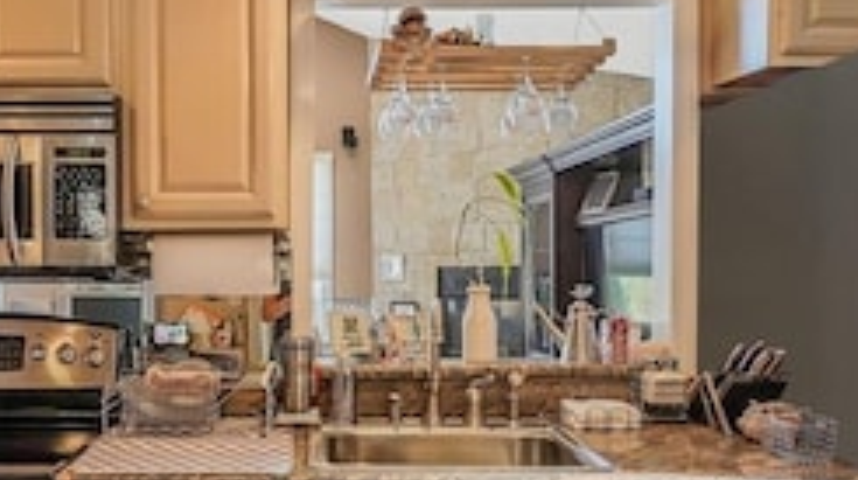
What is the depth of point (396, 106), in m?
3.506
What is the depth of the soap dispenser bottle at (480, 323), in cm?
300.4
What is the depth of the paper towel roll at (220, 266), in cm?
283.6
